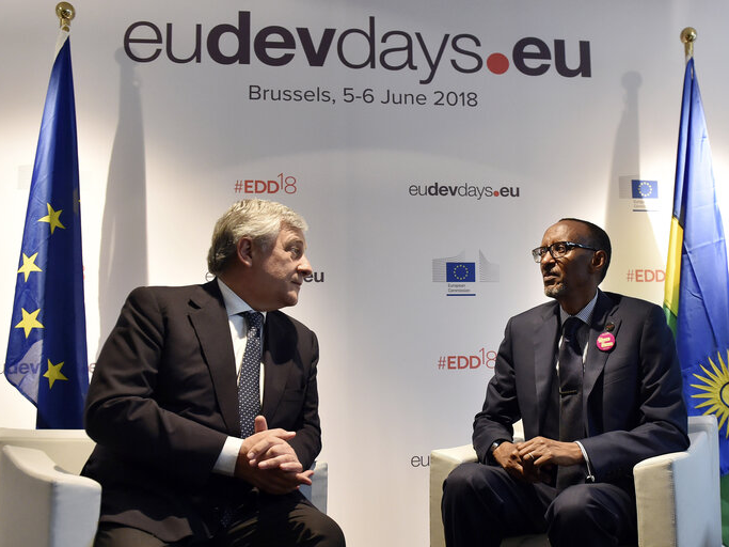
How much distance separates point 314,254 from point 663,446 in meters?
2.09

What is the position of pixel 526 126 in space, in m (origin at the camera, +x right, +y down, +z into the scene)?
(0.94, -0.85, 4.30)

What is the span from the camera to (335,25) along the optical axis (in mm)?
4201

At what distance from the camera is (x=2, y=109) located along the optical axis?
3.91 m

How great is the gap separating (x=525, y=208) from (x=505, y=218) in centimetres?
13

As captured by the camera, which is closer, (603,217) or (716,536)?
(716,536)

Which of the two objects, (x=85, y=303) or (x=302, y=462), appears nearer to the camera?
(x=302, y=462)

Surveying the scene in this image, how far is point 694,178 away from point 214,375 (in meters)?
2.91

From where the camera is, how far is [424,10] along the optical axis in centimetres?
429

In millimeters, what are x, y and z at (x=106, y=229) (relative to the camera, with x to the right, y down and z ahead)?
(-1363, -234, 3897)

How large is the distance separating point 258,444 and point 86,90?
8.76 feet

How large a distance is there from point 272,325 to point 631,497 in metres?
1.37

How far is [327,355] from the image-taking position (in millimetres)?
4009

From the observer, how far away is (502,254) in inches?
166

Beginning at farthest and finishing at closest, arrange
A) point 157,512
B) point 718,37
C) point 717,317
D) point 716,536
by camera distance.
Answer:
point 718,37 → point 717,317 → point 716,536 → point 157,512

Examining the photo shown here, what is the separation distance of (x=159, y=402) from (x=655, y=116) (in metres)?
3.43

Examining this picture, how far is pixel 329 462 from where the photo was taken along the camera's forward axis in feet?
13.0

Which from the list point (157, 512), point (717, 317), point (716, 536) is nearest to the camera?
point (157, 512)

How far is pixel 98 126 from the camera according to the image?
3.96 m

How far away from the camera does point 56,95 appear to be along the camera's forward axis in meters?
3.63

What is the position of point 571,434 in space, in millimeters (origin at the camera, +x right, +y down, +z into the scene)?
(754, 585, 2713)

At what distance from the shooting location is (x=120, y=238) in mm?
3903
